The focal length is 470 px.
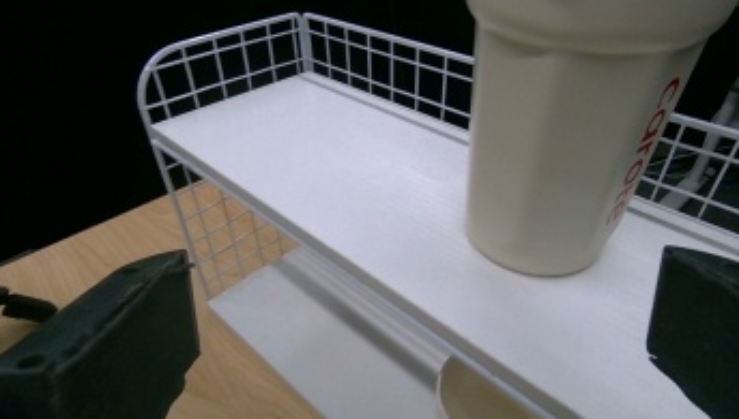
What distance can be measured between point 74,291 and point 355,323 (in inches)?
12.18

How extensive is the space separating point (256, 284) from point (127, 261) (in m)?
0.173

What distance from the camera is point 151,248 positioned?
55.2 centimetres

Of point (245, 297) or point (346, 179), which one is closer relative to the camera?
point (346, 179)

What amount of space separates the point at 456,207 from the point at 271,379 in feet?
0.791

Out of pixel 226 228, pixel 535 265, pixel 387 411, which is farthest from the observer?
pixel 226 228

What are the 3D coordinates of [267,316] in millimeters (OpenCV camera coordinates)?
(-96, 102, 442)

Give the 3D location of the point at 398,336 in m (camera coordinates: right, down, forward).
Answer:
(0.026, 0.115, 0.417)

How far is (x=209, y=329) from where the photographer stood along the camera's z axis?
17.73 inches

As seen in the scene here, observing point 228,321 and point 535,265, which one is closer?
point 535,265

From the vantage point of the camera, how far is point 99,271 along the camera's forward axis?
1.712 ft

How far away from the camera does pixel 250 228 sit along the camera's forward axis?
570 mm

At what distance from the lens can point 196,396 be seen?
39.3 centimetres

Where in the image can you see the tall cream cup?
(583, 121)

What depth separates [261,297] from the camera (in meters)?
0.460

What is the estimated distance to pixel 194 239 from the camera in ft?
1.840

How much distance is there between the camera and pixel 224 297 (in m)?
0.462

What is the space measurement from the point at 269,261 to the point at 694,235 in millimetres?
393
